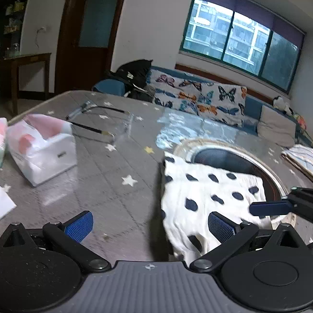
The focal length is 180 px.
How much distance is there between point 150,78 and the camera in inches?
71.62

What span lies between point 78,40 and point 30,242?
2847 millimetres

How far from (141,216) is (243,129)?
6.344ft

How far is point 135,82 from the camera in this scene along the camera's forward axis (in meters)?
1.54

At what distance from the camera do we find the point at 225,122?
182.9 cm

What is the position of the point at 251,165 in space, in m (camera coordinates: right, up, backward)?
(0.249, -0.020, -0.423)

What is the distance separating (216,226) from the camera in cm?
12.4

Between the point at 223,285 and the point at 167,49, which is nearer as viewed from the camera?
the point at 223,285

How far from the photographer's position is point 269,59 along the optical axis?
7.231 ft

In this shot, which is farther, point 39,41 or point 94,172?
point 39,41

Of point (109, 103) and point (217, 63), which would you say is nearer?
point (109, 103)

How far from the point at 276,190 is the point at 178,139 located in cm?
27.0

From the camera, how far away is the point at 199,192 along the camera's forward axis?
225mm

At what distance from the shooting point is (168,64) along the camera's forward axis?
1.98 metres

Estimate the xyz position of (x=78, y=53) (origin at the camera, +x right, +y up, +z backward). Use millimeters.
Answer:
(-1085, 1473, -2065)

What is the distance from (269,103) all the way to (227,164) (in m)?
2.41

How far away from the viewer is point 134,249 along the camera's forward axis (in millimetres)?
177

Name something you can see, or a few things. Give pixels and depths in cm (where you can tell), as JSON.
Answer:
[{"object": "butterfly-print sofa", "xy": [197, 96], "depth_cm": 181.5}, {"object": "folded striped garment", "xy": [306, 161]}, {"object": "grey star-patterned table", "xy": [101, 188], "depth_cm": 24.4}]
